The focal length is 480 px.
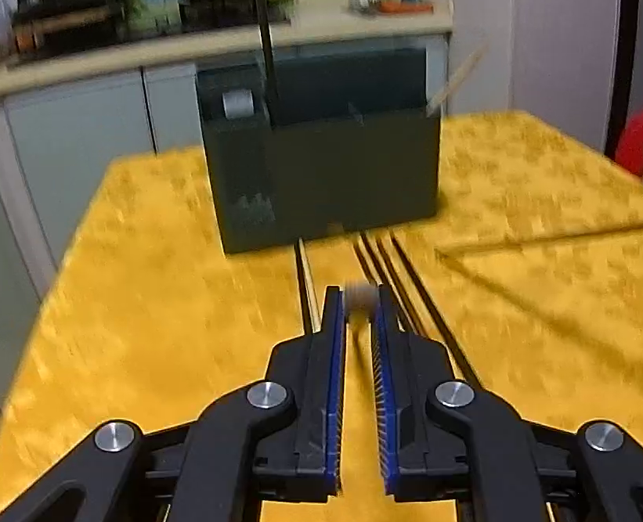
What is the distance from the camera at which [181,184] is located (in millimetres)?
578

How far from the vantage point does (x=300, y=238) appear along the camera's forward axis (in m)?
0.444

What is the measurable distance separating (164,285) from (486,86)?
2.860 ft

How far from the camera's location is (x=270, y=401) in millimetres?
79

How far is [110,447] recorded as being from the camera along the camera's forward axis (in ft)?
0.217

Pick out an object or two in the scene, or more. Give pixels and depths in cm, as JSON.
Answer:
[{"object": "holder", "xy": [326, 167], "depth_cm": 40.7}]

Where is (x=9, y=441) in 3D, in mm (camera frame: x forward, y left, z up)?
(262, 211, -131)

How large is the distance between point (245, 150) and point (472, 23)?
0.844m

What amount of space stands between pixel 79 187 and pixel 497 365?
1090 millimetres

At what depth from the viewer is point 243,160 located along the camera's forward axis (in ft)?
1.273

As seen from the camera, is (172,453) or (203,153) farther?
(203,153)

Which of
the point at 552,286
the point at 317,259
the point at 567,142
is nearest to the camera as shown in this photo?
the point at 552,286

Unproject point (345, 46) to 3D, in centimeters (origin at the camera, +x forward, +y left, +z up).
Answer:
(104.5, -5.3, 49.6)

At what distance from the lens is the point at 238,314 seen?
37.3 centimetres

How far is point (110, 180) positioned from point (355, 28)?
0.702 metres

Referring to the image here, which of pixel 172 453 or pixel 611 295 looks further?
pixel 611 295

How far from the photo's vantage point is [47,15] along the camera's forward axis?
951mm

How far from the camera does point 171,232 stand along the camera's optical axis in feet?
1.580
